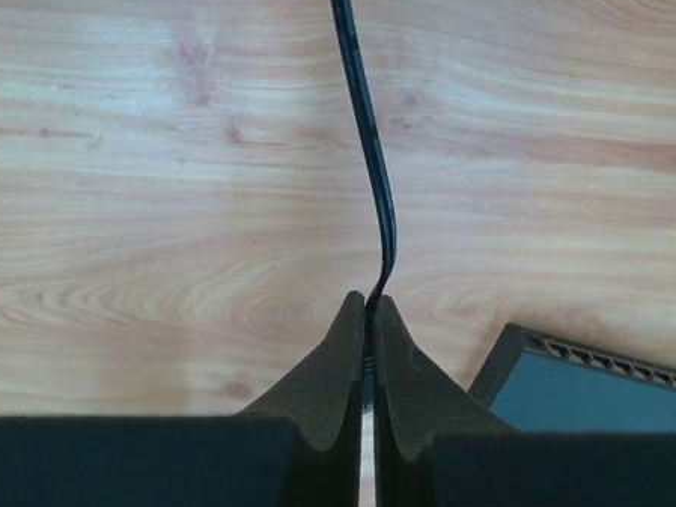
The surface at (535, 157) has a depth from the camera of 26.9 cm.
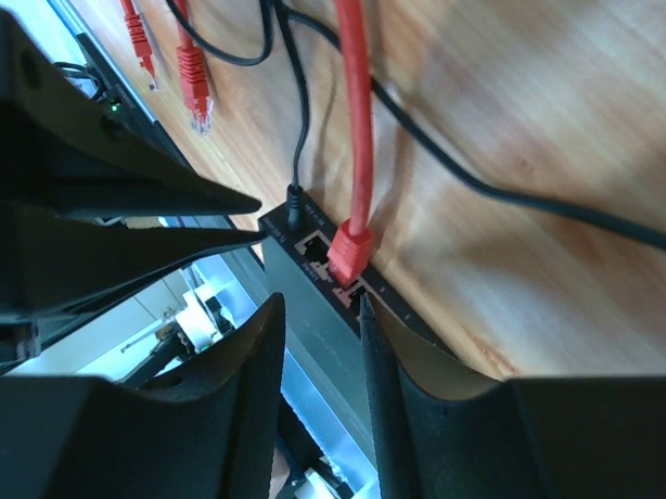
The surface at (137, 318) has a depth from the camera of 409.4 cm.
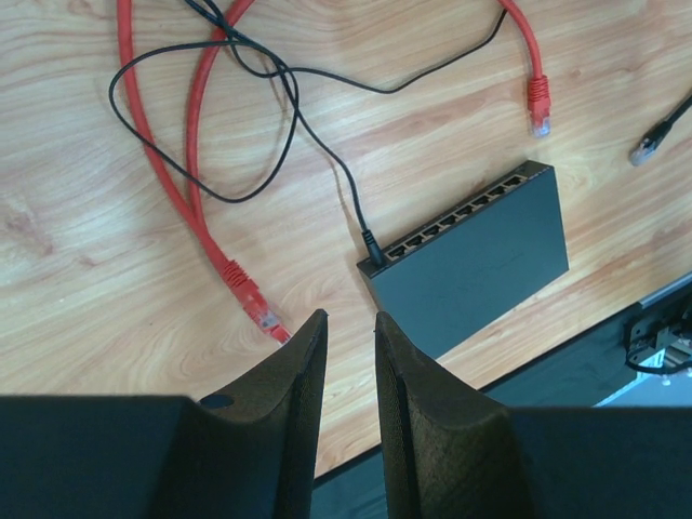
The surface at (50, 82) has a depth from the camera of 19.7 cm.
